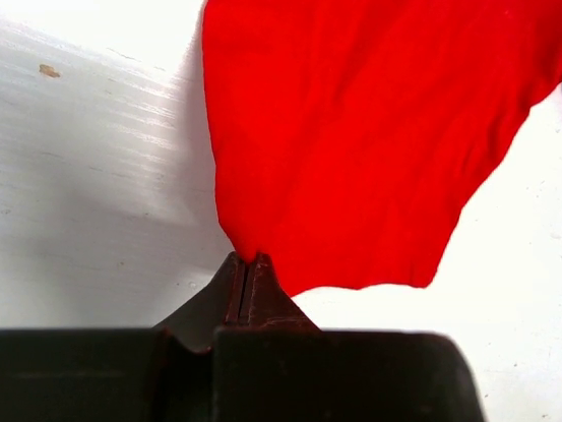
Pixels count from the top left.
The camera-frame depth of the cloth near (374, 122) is 18.1 centimeters.
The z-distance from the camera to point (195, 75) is 15.0 centimeters.
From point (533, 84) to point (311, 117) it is 11.8 centimeters.
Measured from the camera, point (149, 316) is 18.6 centimeters away.
